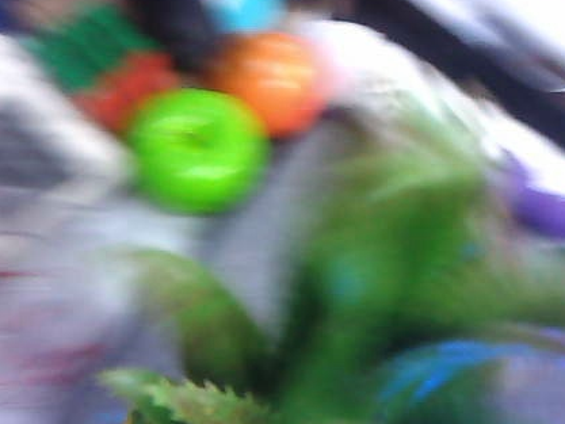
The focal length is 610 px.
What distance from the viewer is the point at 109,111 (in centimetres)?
39.0

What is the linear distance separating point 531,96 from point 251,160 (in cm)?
23.3

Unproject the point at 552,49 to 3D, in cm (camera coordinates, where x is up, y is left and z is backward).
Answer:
(12.2, -20.1, -45.0)

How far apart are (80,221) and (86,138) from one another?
54 millimetres

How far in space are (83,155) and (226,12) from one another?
0.155m

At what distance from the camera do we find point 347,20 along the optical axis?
0.489 meters

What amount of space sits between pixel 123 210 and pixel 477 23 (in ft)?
1.019

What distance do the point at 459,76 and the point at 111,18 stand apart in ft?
0.856

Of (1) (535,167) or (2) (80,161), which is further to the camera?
(1) (535,167)

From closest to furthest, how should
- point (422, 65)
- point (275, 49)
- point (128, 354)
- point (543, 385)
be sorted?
point (128, 354), point (543, 385), point (275, 49), point (422, 65)

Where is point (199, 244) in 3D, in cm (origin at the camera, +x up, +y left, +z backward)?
(-2.0, 5.0, -37.4)

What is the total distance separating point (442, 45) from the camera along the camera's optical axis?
47.9cm

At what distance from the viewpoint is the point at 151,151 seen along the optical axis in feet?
1.213

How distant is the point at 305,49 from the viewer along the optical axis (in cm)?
42.8

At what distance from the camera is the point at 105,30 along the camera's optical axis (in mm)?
417

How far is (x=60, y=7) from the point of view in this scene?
1.413 feet

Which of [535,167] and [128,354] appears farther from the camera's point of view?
[535,167]

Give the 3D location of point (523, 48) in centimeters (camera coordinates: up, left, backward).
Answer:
(12.6, -18.6, -46.4)

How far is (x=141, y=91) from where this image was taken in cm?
39.4

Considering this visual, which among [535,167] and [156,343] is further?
[535,167]

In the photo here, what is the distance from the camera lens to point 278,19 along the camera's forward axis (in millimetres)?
462

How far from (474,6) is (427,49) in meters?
0.052

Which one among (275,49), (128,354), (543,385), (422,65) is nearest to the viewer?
(128,354)
